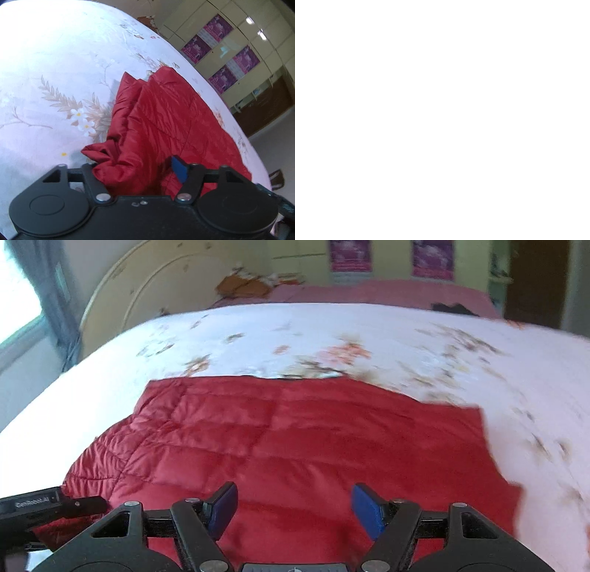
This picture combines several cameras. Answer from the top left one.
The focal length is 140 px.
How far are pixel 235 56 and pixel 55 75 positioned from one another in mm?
2553

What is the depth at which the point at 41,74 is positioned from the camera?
128 millimetres

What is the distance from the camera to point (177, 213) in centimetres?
5.3

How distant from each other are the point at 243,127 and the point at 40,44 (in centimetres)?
354.8

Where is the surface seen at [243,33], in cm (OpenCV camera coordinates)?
(165.6, -151.9, 142.0)

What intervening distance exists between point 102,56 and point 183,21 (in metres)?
2.368

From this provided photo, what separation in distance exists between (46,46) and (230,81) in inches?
102.35

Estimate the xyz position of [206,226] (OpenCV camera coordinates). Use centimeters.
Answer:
(2.8, 4.6, 4.4)

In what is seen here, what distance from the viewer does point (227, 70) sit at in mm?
1926

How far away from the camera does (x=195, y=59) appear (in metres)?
2.077

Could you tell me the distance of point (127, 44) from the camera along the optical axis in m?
0.335

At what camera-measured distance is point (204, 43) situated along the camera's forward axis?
185.5 centimetres

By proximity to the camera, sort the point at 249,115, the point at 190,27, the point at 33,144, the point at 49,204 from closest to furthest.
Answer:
the point at 49,204 < the point at 33,144 < the point at 190,27 < the point at 249,115

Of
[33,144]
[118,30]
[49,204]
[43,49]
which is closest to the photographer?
[49,204]

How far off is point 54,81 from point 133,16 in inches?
62.95

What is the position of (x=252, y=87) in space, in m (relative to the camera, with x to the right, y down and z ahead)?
(1.982, -0.682, 1.845)

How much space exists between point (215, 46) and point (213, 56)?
187mm

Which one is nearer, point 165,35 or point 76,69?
point 76,69

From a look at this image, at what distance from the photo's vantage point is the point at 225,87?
210.4 centimetres

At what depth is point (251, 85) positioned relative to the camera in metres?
1.824

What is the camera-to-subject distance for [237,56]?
1.707 metres

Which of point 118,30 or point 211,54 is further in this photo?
point 211,54

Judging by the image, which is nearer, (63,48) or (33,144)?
(33,144)
